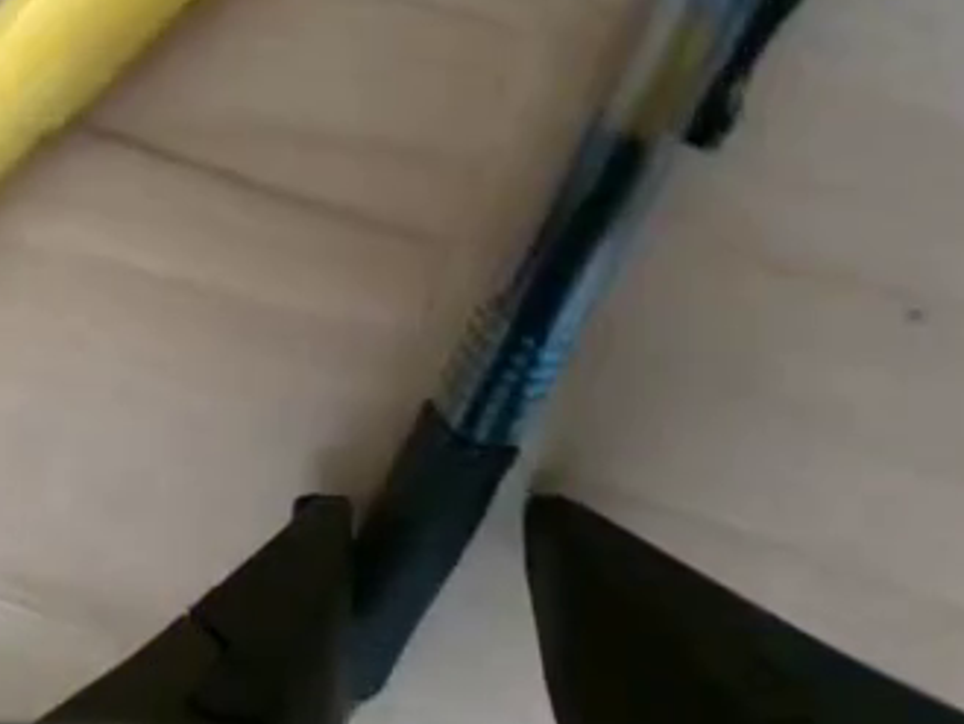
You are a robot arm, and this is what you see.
in the photo, which way should the gripper shift sideways to get in line with the black pen seen at (640, 142)?
right
Quick one: down or up in the image to get the gripper clear of the black pen seen at (640, 142)?
down
